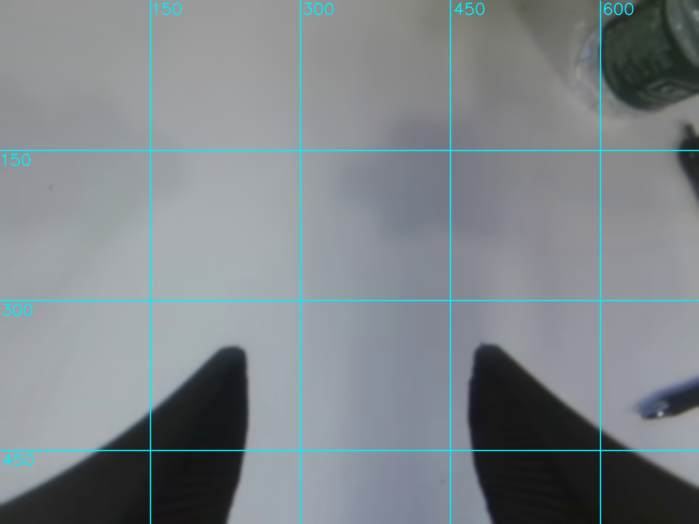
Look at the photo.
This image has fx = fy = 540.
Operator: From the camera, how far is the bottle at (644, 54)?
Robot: The camera is separated from the bottle at (644, 54) by 0.263 m.
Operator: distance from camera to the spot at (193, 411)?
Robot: The spot at (193, 411) appears at a camera distance of 0.089 m.
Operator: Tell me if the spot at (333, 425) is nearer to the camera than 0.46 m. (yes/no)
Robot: Yes.
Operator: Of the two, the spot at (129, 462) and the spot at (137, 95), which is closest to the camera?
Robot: In this photo, of the spot at (129, 462) and the spot at (137, 95), the one closer to the camera is the spot at (129, 462).
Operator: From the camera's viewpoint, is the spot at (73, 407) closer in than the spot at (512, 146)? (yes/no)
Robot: Yes.
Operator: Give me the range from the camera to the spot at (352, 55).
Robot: Relative to the camera, the spot at (352, 55) sits at a depth of 0.302 m.
